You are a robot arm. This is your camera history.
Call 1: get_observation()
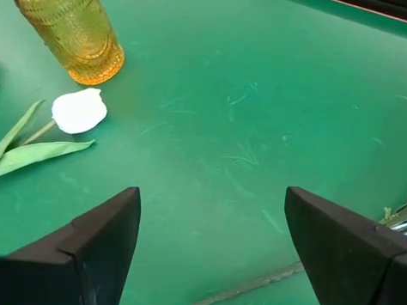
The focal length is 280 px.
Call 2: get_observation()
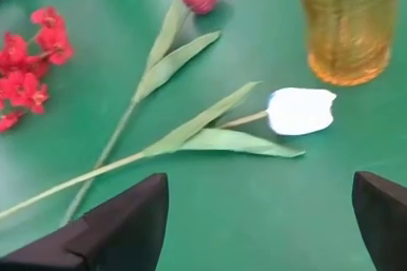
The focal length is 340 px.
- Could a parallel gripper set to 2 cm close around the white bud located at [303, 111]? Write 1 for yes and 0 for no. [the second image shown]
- 0
